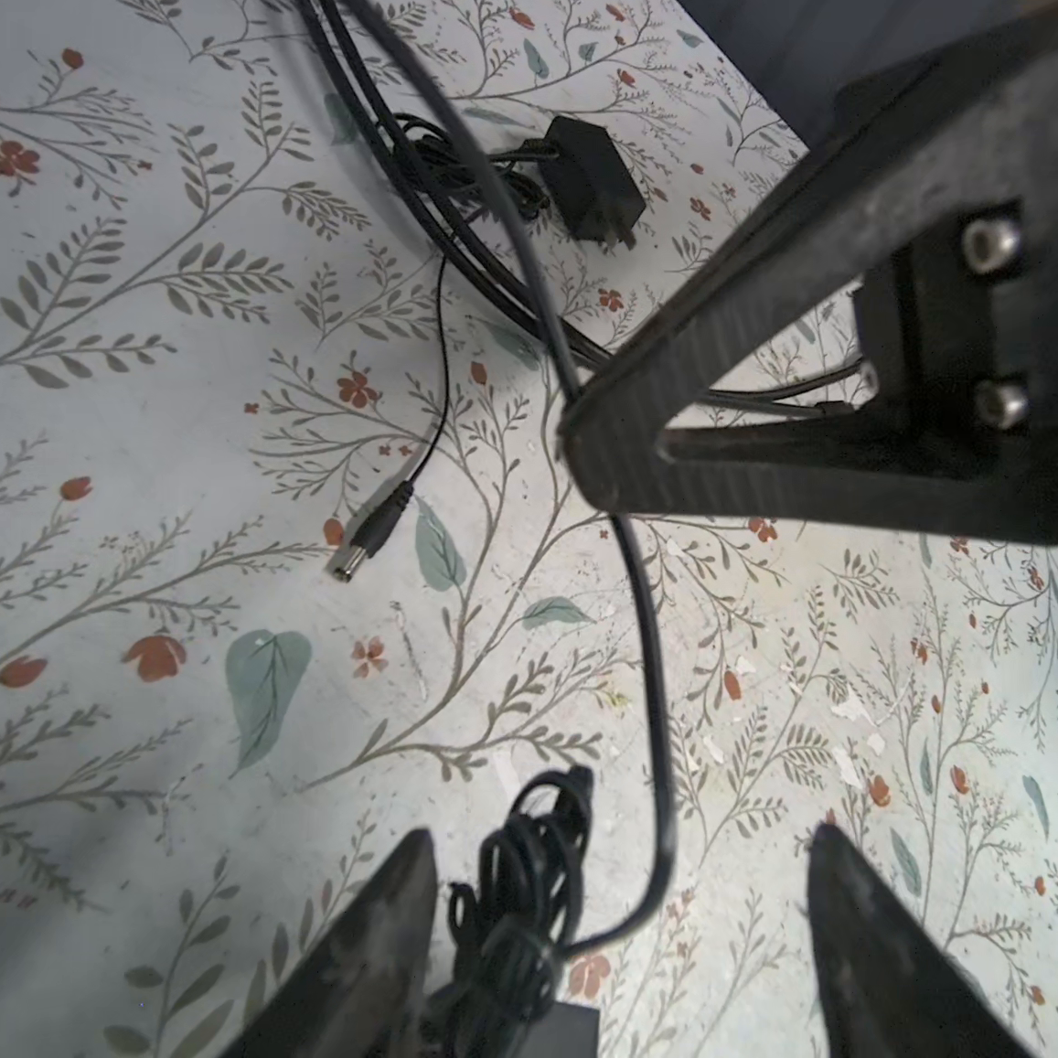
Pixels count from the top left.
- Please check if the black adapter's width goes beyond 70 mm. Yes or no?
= no
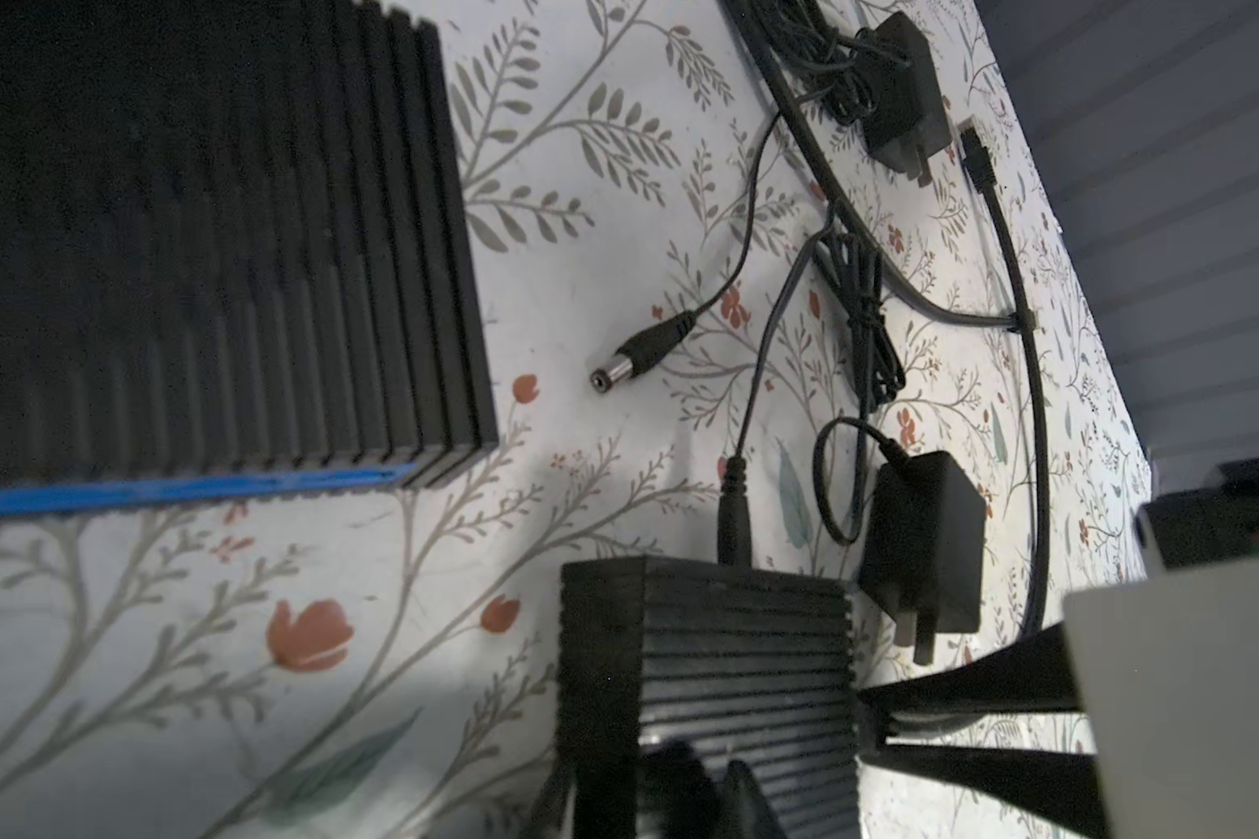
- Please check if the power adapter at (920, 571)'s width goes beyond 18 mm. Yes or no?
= yes
